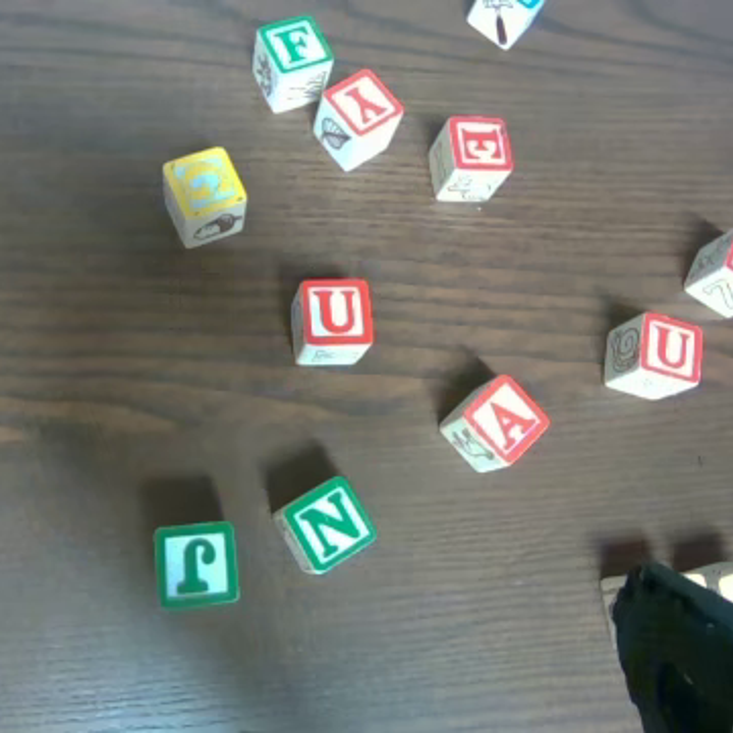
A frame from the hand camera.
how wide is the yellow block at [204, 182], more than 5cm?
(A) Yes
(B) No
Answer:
(B) No
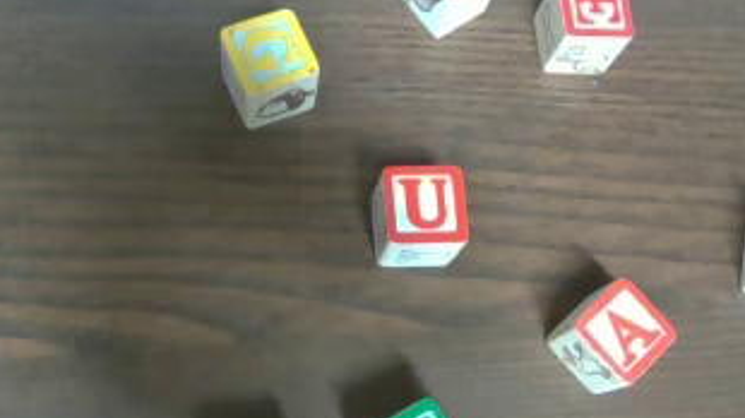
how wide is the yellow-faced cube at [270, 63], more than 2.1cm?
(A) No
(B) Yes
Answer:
(B) Yes
